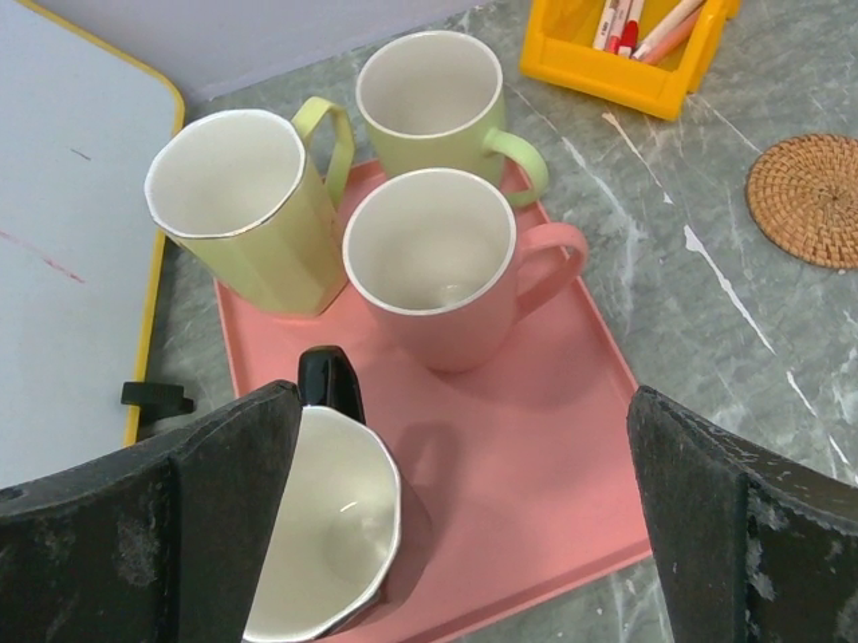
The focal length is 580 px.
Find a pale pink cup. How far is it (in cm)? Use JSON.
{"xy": [436, 248], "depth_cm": 32.7}
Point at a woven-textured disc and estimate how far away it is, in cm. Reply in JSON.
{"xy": [834, 201], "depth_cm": 37.5}
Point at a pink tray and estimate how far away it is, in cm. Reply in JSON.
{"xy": [503, 434], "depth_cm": 33.1}
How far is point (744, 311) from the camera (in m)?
0.354
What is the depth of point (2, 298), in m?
0.304
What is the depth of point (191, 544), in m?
0.095
